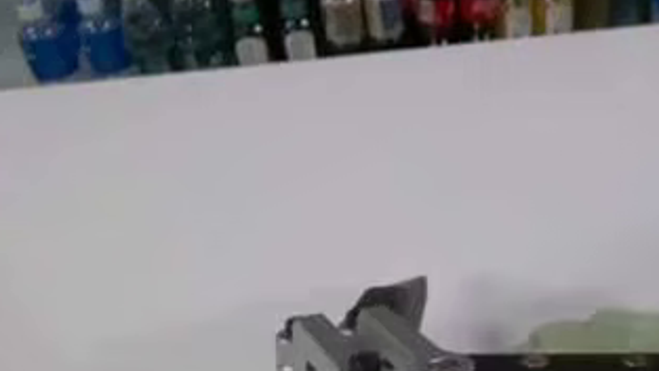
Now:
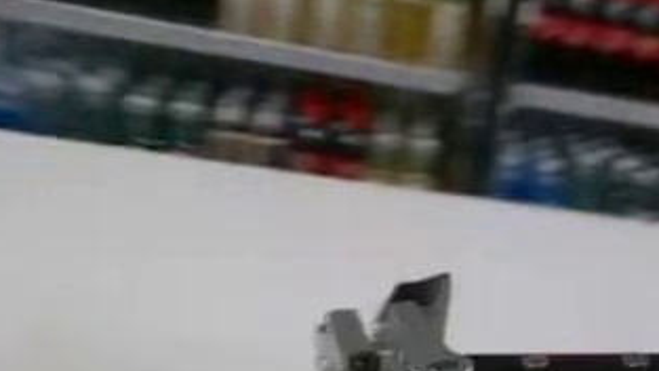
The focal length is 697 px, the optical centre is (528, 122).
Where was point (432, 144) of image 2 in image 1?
out of view
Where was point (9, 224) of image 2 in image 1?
[279, 225]
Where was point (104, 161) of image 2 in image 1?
[325, 89]
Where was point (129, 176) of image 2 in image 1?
[370, 102]
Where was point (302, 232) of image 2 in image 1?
[642, 128]
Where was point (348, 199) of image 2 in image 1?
[653, 60]
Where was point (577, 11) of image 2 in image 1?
out of view
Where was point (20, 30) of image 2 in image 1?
out of view
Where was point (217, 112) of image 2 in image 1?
out of view
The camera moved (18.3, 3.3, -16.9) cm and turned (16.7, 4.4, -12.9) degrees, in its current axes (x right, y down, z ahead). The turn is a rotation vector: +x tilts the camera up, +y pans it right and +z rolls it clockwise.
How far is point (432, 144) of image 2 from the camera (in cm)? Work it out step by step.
Same point in image 1: out of view, so can't triangulate
Depth by eye ≈ 138.6 cm
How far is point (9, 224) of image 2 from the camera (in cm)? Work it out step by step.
Same point in image 1: (279, 225)
Lens distortion: too large to triangulate
Depth by eye ≈ 43.2 cm
